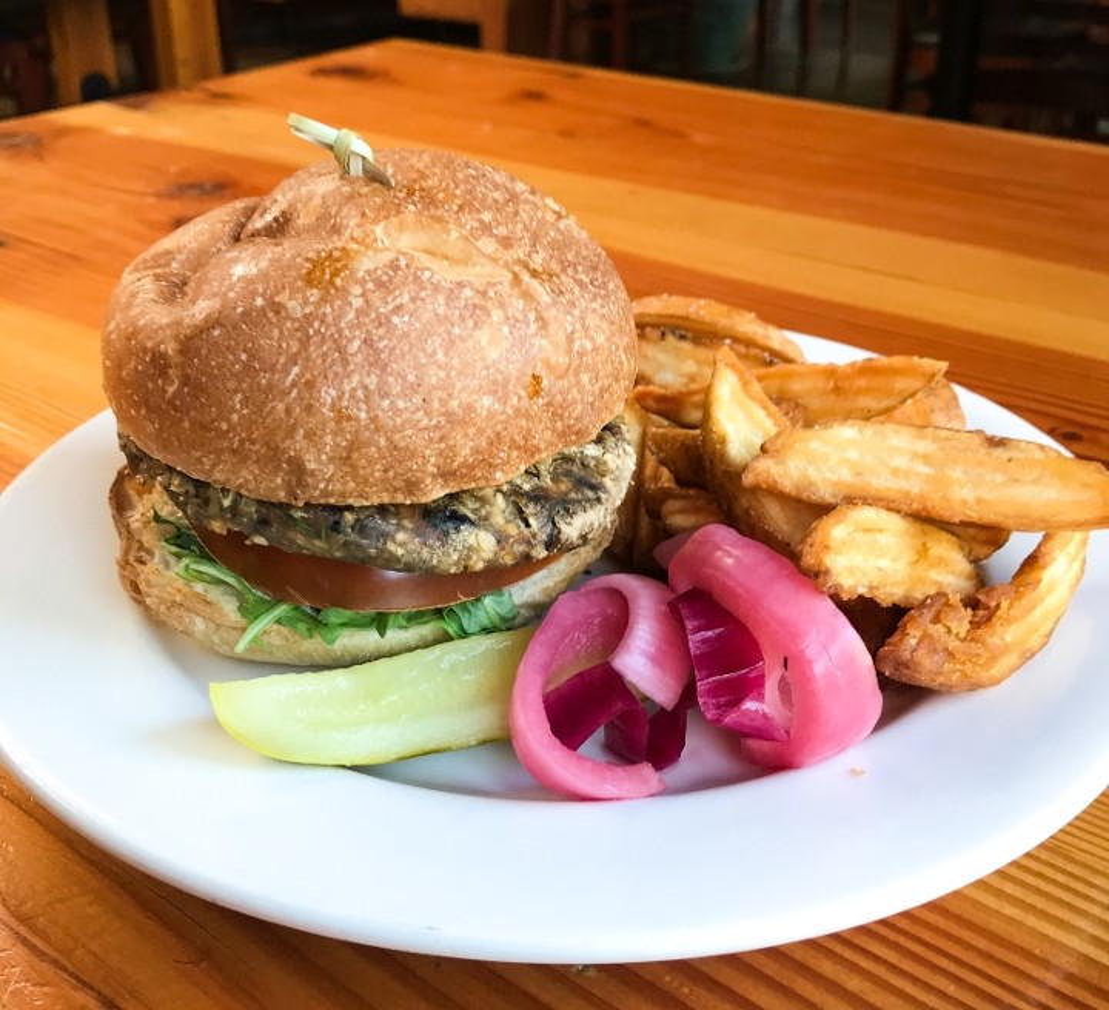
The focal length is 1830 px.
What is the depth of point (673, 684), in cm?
37.7
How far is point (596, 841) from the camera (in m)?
0.333
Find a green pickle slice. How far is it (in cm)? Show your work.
Position in the image: (378, 705)
Edge pixels: (224, 727), (513, 681)
Size in pixels = √((513 − 224)² + (727 − 681)²) = 293 px
True size ≈ 6.0 cm
Distance from the camera = focal length × true size ÷ size in pixels = 1830 × 6.0 ÷ 293 = 37.5 cm
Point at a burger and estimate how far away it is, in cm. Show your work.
Position in the image: (367, 411)
Edge pixels: (122, 531), (621, 287)
Size in pixels = √((621 − 122)² + (531 − 287)²) = 555 px
True size ≈ 11.8 cm
Distance from the camera = focal length × true size ÷ size in pixels = 1830 × 11.8 ÷ 555 = 38.9 cm
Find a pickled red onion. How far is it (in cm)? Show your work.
Position in the image: (789, 644)
Edge pixels: (709, 527), (851, 742)
Size in pixels = √((851 − 709)² + (742 − 527)²) = 258 px
True size ≈ 5.1 cm
Distance from the camera = focal length × true size ÷ size in pixels = 1830 × 5.1 ÷ 258 = 36.2 cm
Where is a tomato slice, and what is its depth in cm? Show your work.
Position in the image: (351, 578)
Edge pixels: (210, 553), (546, 565)
Size in pixels = √((546 − 210)² + (565 − 553)²) = 336 px
True size ≈ 7.2 cm
Distance from the camera = focal length × true size ÷ size in pixels = 1830 × 7.2 ÷ 336 = 39.2 cm
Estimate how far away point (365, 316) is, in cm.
37.2
